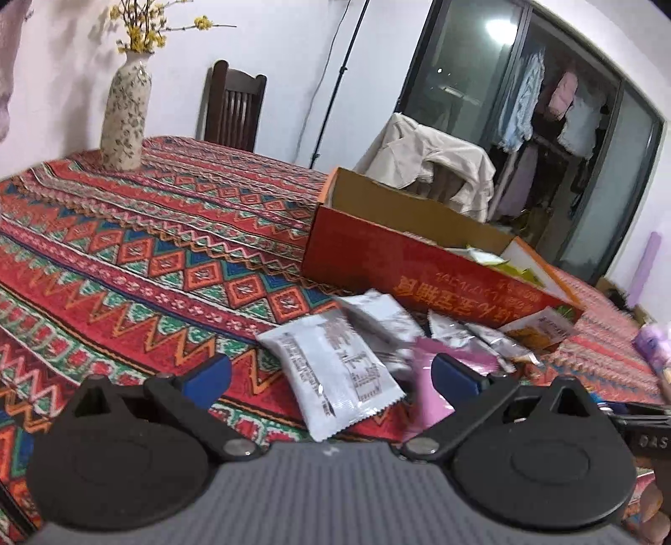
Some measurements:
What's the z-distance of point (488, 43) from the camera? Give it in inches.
about 59.5in
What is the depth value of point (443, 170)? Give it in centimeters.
about 118.5cm
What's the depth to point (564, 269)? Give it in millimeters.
about 2319mm
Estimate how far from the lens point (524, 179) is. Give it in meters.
about 2.891m
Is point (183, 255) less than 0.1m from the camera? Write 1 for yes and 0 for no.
0
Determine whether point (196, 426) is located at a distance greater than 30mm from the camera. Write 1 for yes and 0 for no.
1
